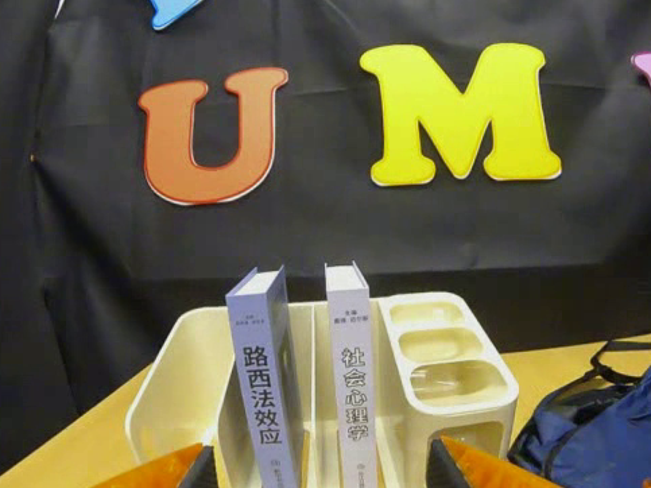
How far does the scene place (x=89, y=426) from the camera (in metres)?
0.503

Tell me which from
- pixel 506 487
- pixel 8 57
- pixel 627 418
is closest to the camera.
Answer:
pixel 506 487

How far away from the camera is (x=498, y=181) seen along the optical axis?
2.197 feet

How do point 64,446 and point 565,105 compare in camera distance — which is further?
point 565,105

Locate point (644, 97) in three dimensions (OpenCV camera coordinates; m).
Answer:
(0.594, -0.325, 0.588)

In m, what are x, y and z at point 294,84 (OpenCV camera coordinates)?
(-0.055, -0.330, 0.724)

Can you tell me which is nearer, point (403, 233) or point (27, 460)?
point (27, 460)

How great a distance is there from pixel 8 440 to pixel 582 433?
0.936 metres

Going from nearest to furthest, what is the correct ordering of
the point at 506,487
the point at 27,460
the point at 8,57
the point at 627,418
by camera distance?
the point at 506,487
the point at 627,418
the point at 27,460
the point at 8,57

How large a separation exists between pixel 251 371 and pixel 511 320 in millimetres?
531

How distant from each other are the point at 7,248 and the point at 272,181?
0.545 metres

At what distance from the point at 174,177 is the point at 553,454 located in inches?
29.20

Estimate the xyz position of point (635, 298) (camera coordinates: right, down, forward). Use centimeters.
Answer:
(57.6, 10.3, 63.3)

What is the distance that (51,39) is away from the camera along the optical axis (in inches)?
28.50

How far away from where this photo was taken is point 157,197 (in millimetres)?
739

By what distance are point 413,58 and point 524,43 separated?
0.219 metres

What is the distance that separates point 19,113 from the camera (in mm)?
684

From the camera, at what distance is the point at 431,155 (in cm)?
68.5

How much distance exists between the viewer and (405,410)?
0.327m

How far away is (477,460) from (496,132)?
66.5cm

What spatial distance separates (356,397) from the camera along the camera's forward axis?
31.8cm

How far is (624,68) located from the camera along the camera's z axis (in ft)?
1.967

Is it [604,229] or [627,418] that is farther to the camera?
[604,229]
